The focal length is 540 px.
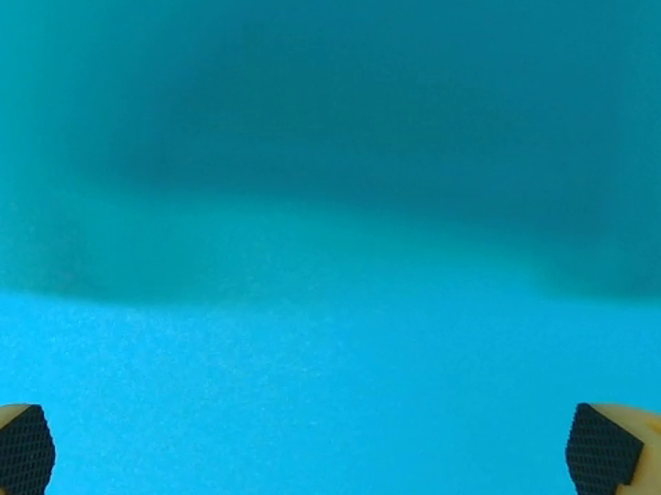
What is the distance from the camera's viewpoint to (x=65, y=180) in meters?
0.107

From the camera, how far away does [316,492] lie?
0.458ft

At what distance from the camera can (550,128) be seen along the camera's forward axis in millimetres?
106

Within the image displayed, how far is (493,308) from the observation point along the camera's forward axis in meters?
0.121

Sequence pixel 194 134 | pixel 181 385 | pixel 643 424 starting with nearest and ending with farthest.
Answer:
pixel 643 424, pixel 194 134, pixel 181 385

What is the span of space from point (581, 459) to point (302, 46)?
0.288 ft

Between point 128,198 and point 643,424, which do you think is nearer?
point 643,424

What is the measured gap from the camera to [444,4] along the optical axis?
3.84 inches

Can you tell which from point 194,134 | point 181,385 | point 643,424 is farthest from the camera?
point 181,385

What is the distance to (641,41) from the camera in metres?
0.101

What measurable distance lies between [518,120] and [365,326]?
54 millimetres

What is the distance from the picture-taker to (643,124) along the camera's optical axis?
0.107 metres

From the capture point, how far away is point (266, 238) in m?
0.113

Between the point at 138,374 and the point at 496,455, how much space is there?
89 mm

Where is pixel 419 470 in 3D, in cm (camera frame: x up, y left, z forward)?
(-5.6, -2.2, 13.8)

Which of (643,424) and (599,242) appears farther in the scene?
(599,242)

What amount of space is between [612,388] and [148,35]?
0.418 feet

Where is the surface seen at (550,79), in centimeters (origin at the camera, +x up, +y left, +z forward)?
(3.2, -4.2, 10.3)

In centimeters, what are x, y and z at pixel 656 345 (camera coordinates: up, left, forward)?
(-2.2, -7.4, 12.6)

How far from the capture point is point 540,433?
0.440 ft

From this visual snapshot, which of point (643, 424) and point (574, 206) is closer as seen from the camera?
point (643, 424)

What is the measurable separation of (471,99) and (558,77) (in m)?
0.017
